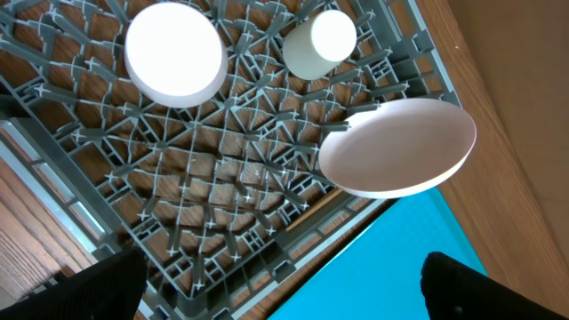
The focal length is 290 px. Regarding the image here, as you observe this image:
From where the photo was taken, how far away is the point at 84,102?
35.6cm

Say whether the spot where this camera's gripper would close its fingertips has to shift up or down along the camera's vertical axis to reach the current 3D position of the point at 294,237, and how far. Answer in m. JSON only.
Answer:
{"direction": "down", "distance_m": 0.075}

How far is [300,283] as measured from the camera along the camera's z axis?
0.48 m

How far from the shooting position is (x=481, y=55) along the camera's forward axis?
52.8 cm

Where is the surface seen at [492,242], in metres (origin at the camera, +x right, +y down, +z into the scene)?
(0.437, 0.172, 0.604)

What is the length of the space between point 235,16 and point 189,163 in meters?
0.21

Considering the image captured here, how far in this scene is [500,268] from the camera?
617 mm

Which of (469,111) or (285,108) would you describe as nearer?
(285,108)

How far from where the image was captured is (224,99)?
1.322 feet

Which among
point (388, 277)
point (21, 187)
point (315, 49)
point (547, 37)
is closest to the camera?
point (315, 49)

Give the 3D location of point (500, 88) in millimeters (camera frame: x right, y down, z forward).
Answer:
(403, -136, 536)

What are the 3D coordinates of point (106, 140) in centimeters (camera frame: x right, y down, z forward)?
(-23.0, -2.6, 36.9)

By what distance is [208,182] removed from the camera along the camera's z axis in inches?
16.07

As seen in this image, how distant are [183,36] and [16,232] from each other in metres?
0.32

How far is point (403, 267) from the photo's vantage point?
1.764 ft

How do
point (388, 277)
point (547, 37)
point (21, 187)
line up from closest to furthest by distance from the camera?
point (21, 187) < point (547, 37) < point (388, 277)

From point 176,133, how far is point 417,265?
490 millimetres

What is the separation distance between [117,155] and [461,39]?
61.1cm

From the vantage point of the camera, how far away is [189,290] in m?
0.42

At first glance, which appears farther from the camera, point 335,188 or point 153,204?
point 335,188

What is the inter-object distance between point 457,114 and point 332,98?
0.576ft

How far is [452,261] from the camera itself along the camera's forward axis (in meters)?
0.08

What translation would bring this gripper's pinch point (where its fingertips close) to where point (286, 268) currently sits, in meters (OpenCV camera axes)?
(0.003, 0.101, 0.268)

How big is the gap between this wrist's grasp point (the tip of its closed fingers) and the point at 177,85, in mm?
250

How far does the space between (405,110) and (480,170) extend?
1.002 ft

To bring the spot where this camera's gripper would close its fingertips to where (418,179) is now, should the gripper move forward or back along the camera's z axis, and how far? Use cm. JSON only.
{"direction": "forward", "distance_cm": 20.0}

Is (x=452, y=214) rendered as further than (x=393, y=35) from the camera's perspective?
Yes
